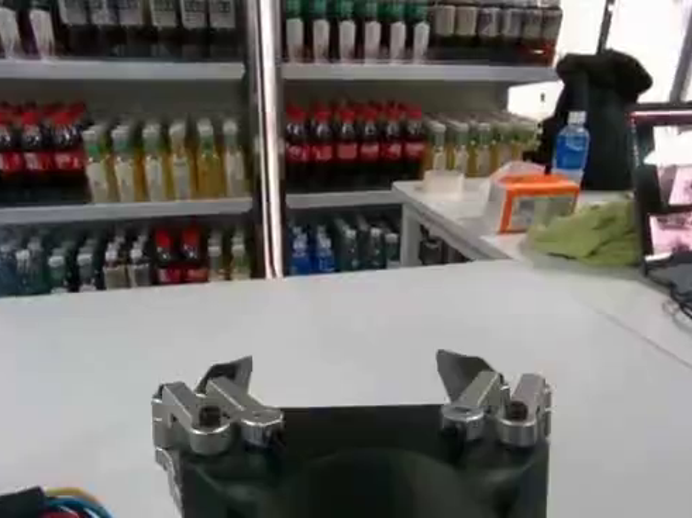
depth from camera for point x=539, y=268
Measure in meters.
~0.71 meters.
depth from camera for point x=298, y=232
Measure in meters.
~1.54 meters.
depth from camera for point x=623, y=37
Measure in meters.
~2.15 meters.
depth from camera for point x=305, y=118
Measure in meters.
~1.36 meters.
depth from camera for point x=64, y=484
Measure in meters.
~0.31 meters.
